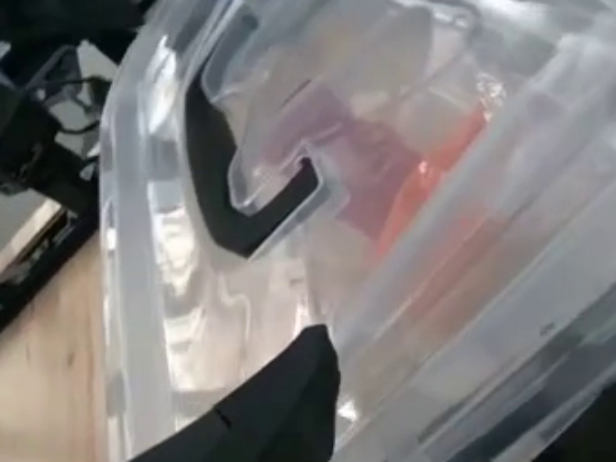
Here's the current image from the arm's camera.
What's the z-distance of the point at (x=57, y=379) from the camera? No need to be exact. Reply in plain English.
That's 22in.
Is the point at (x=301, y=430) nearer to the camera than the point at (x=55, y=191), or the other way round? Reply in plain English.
Closer: the point at (x=301, y=430)
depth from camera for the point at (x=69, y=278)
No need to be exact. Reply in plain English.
That's 26in.
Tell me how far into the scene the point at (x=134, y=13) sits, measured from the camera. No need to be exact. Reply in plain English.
11in from the camera.
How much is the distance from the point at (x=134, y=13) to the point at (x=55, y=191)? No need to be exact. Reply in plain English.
approx 15in
